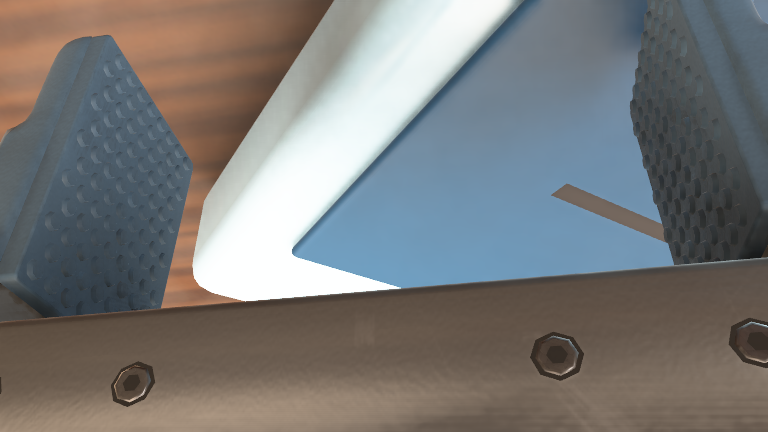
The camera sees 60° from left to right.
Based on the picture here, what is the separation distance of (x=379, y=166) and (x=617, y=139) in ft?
0.19

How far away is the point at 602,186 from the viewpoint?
0.18 meters

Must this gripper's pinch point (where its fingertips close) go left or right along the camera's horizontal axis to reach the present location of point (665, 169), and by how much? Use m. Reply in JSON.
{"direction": "right", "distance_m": 0.048}

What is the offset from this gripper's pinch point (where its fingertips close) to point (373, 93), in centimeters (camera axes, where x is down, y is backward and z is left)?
(-0.1, -2.5, 0.3)

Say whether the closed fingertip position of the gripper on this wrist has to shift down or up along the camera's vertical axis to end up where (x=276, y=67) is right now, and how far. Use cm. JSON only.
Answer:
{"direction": "up", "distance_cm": 2.0}

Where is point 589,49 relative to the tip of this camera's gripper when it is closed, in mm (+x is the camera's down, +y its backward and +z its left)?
(-7, -9, -42)

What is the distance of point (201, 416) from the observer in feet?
0.21

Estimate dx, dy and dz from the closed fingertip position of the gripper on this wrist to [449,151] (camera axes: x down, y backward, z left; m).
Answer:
(0.011, -0.036, -0.016)

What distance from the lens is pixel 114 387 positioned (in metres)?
0.07

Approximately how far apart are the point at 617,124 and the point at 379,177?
6.0cm

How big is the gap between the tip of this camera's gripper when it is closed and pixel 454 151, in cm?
4.1

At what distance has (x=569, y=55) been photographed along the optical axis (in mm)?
139

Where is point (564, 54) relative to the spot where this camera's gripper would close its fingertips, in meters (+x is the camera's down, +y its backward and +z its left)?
(-0.006, -0.010, -0.037)

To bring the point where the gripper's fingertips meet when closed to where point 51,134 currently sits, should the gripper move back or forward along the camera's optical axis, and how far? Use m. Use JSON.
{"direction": "back", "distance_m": 0.022}

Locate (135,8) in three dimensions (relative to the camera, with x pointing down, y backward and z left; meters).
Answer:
(-0.061, -0.195, 0.073)

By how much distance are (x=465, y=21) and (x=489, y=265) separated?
0.09m

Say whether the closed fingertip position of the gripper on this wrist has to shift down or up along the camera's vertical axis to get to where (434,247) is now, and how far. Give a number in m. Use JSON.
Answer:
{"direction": "down", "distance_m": 0.037}

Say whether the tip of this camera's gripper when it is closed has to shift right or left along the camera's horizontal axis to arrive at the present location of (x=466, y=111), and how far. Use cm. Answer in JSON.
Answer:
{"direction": "right", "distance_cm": 1.9}

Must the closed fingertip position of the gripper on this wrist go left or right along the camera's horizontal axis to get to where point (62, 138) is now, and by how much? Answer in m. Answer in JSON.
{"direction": "left", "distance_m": 0.052}

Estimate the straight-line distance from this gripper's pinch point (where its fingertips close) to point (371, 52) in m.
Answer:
0.02
